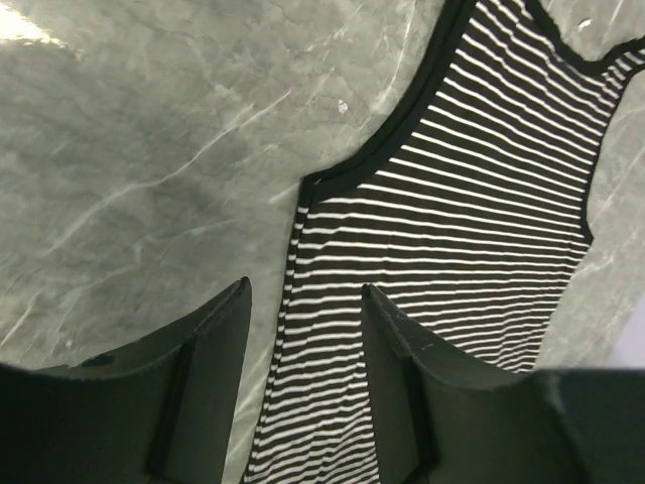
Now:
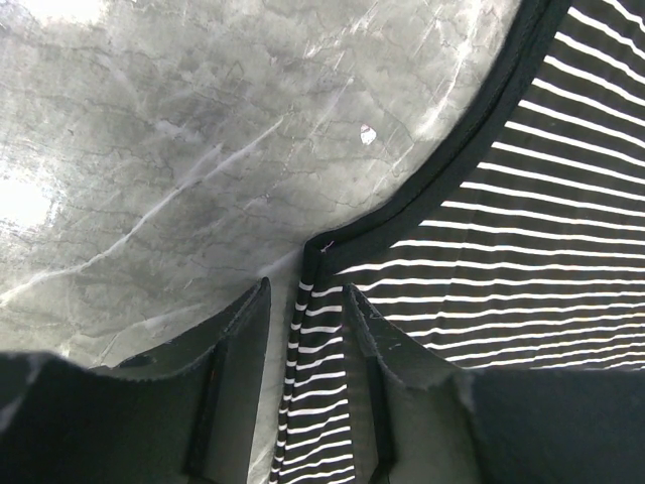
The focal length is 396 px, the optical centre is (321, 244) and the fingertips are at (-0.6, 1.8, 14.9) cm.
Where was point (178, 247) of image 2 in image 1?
[220, 174]
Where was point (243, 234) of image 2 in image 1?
[262, 169]
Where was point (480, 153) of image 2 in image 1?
[412, 126]
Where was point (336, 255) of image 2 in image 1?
[322, 188]
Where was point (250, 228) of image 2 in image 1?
[267, 165]
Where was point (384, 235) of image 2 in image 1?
[353, 178]
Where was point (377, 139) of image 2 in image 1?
[348, 110]
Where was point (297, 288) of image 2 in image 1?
[295, 213]
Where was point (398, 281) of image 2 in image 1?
[361, 216]
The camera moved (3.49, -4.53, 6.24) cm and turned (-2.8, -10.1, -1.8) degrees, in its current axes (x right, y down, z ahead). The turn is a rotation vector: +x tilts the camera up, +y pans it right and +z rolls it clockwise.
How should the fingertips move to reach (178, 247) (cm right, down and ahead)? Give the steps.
Same point in image 1: (220, 174)
Lens distortion: small
Without the rotation = (220, 174) rotated by (2.8, 10.1, 1.8) degrees = (294, 154)
Parallax in x = 294 − 178 = 116 px
Pixels from centre = 294 − 321 = -27 px
Depth = (focal length × move right − pixels from centre × move ahead) ÷ parallax = (396 × 3.49 − (-27) × 6.24) ÷ 116 = (1382.04 − (-168.48)) ÷ 116 = 1550.52 ÷ 116 = 13.4 cm
Right of the camera = (x − centre x) × depth ÷ focal length = (178 − 321) × 13.4 ÷ 396 = -4.8 cm
Down from the camera = (y − centre y) × depth ÷ focal length = (247 − 244) × 13.4 ÷ 396 = 0.1 cm
Offset = (right, down, depth) − fingertips = (-4.8, 0.1, 13.4) − (-0.6, 1.8, 14.9) = (-4.2, -1.7, -1.5) cm
Is that point where the fingertips would close? no
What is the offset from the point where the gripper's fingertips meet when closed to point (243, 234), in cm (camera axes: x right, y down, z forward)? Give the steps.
Same point in image 1: (262, 169)
Lens distortion: small
Without the rotation = (262, 169) rotated by (2.8, 10.1, 1.8) degrees = (335, 149)
Parallax in x = 335 − 243 = 92 px
Pixels from centre = 335 − 321 = 14 px
Depth = (focal length × move right − pixels from centre × move ahead) ÷ parallax = (396 × 3.49 − 14 × 6.24) ÷ 92 = (1382.04 − 87.36) ÷ 92 = 1294.68 ÷ 92 = 14.1 cm
Right of the camera = (x − centre x) × depth ÷ focal length = (243 − 321) × 14.1 ÷ 396 = -2.8 cm
Down from the camera = (y − centre y) × depth ÷ focal length = (234 − 244) × 14.1 ÷ 396 = -0.4 cm
Offset = (right, down, depth) − fingertips = (-2.8, -0.4, 14.1) − (-0.6, 1.8, 14.9) = (-2.2, -2.2, -0.8) cm
Is that point where the fingertips would close? no
